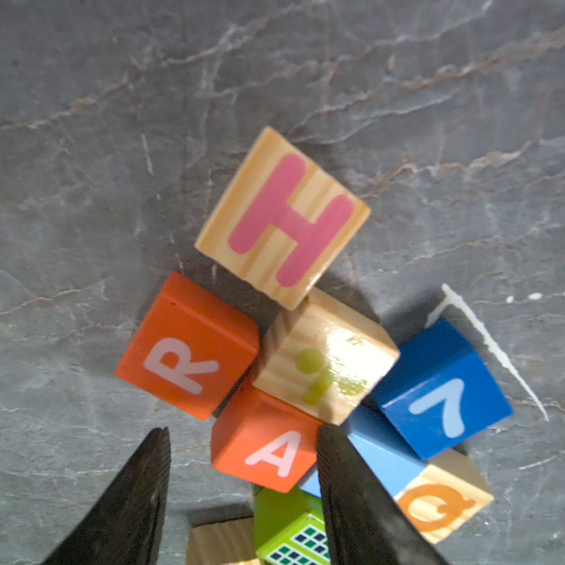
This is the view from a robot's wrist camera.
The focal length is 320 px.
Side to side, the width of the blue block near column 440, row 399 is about 2.9 centimeters.
